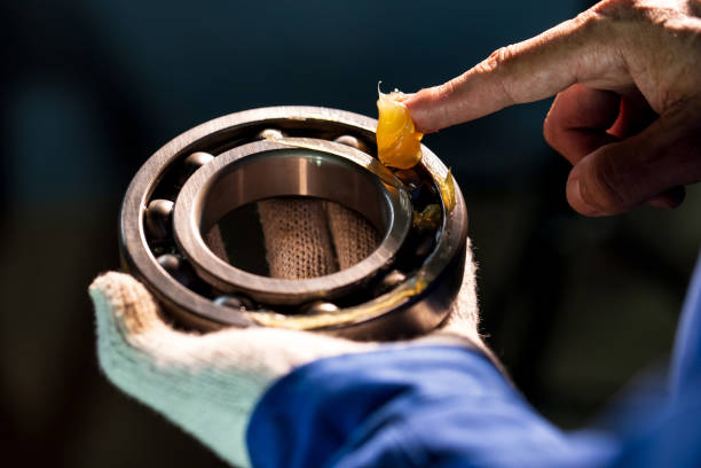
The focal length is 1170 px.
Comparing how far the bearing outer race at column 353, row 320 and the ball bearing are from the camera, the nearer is the bearing outer race.
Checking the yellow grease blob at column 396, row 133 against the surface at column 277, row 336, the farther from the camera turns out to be the yellow grease blob at column 396, row 133.
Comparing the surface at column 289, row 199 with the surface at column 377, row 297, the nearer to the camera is the surface at column 377, row 297.
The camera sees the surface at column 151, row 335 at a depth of 376 mm.
